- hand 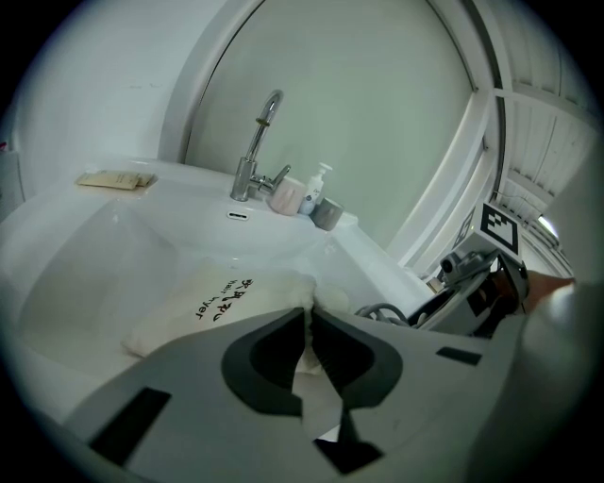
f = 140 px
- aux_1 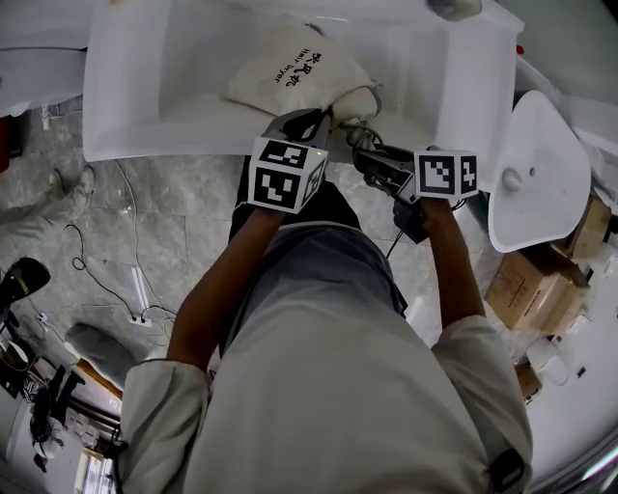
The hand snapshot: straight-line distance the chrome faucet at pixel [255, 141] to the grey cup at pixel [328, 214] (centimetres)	29.2
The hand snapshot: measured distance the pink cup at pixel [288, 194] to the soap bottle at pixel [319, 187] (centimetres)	11.6
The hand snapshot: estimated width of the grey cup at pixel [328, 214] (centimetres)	8.8
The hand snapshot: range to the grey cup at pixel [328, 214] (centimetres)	44.8
